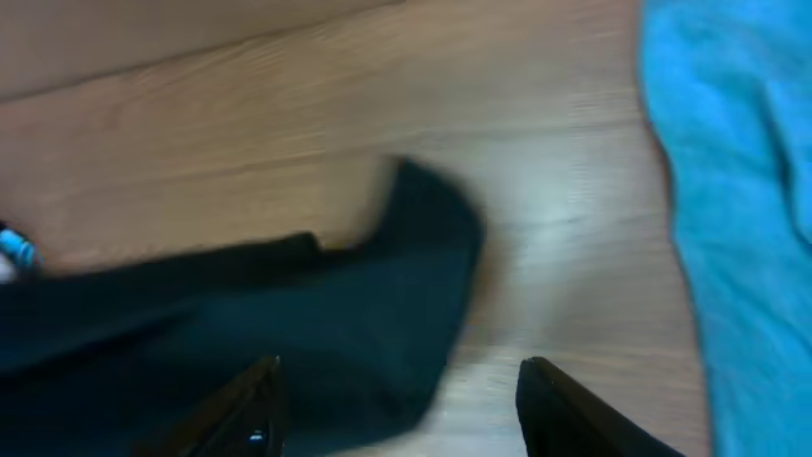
Question: Give the horizontal offset in the image from the fingertips to the black fabric at (393, 290). (in centimeters) Answer in JSON. Count right as positive.
Answer: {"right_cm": -1.0}

Question: how far do I still have to push forward to be even with the cloth at (726, 48)
(in centimeters) Answer in JSON.
Answer: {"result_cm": 28.1}

Question: Would a 10 cm advance of the TCP along its approach vector fall short of the black fabric at (393, 290)? Answer in JSON.
Answer: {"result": true}

Question: Does the end effector need a leftward or rightward shift to align with the cloth at (726, 48)? Answer in JSON.
Answer: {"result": "right"}

Question: Up or down, and how much, to bring the fingers in line with the cloth at (726, 48) in the wrist camera picture, in centimeters? Answer in JSON. Count up as positive.
Answer: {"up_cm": 6.5}

